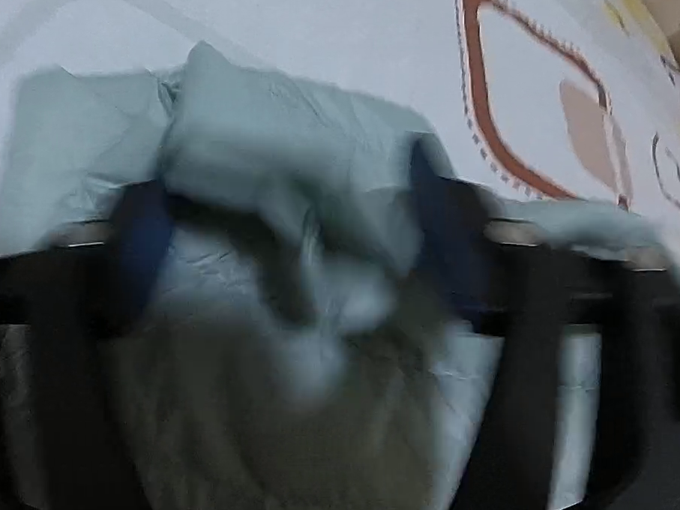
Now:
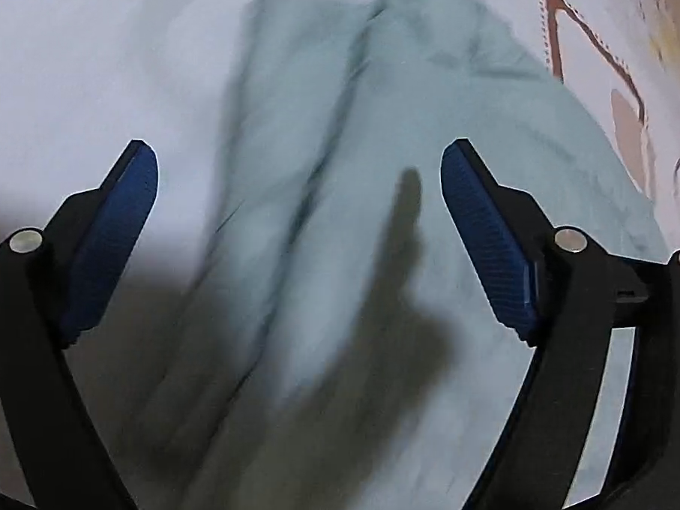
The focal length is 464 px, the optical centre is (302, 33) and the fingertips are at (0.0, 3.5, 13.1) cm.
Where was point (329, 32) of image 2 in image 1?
[106, 119]
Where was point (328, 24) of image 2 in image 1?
[105, 109]
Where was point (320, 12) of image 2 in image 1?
[96, 96]
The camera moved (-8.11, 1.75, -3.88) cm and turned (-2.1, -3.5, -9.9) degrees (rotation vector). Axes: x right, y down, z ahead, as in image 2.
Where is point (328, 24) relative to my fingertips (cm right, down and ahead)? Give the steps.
Same point in image 1: (105, 109)
Lens distortion: too large to triangulate
Depth by eye: about 18.9 cm
Right of the camera = (x - centre x) * depth / focal length = (328 - 302) * 18.9 / 464 = 1.1 cm
Down from the camera = (y - centre y) * depth / focal length = (24 - 33) * 18.9 / 464 = -0.4 cm
From the fingertips = (right, down, depth) - fingertips = (1.1, -0.4, 18.9) - (0.0, 3.5, 13.1) = (1.1, -3.9, 5.8) cm
Would the fingertips close on that exact spot? no
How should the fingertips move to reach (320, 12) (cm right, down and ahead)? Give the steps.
Same point in image 1: (96, 96)
Lens distortion: too large to triangulate
Depth by eye: about 19.3 cm
Right of the camera = (x - centre x) * depth / focal length = (320 - 302) * 19.3 / 464 = 0.7 cm
Down from the camera = (y - centre y) * depth / focal length = (12 - 33) * 19.3 / 464 = -0.9 cm
From the fingertips = (right, down, depth) - fingertips = (0.7, -0.9, 19.3) - (0.0, 3.5, 13.1) = (0.7, -4.4, 6.2) cm
Would the fingertips close on that exact spot? no
